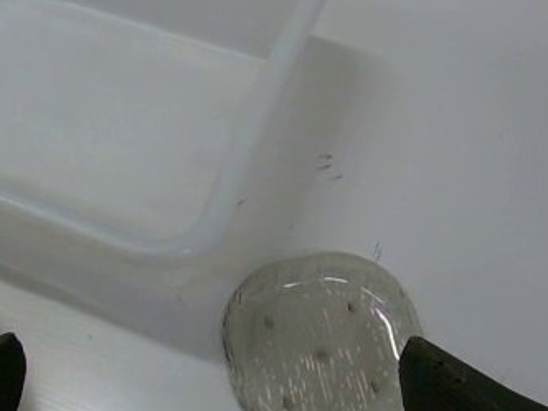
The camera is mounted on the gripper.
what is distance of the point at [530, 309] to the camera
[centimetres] I'd say 50.6 cm.
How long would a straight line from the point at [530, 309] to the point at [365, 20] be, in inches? ~12.5 in
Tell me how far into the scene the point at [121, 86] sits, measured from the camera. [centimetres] 58.4 cm.
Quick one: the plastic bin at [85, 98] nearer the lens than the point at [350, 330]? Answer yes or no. No.
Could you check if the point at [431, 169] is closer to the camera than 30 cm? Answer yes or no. No.
